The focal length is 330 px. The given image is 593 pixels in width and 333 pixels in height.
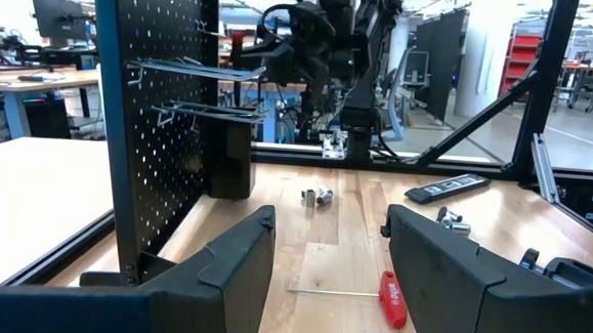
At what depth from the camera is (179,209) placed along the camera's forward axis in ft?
1.42

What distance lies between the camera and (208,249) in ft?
0.24

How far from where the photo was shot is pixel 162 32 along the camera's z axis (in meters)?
0.35

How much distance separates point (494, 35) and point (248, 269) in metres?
5.17

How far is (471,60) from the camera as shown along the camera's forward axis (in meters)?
4.35

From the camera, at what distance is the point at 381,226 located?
0.50m

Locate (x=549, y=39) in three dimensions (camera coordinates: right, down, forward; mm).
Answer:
(490, -246, 621)

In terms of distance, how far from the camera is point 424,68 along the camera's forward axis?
4.29m

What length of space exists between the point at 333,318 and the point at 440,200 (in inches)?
14.80

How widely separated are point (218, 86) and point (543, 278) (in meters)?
0.56

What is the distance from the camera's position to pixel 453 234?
3.23 inches

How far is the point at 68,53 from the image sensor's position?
274.4cm

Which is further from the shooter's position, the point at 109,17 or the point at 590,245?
the point at 590,245

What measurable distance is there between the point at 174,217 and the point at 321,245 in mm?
194

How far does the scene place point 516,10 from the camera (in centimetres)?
409.4

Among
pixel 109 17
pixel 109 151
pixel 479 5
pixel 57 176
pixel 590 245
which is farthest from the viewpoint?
pixel 479 5

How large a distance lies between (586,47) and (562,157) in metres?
2.23

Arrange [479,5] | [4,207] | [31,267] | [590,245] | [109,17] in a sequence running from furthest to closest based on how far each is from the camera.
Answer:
1. [479,5]
2. [4,207]
3. [590,245]
4. [31,267]
5. [109,17]

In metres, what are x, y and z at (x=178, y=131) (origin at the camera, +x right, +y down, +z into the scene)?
(-0.144, -0.043, 0.410)

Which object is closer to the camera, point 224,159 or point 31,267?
point 31,267

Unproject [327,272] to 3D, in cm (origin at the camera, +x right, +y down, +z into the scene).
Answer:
(3.7, 12.7, 40.0)

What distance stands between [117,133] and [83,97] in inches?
159.65

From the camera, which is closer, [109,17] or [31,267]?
[109,17]
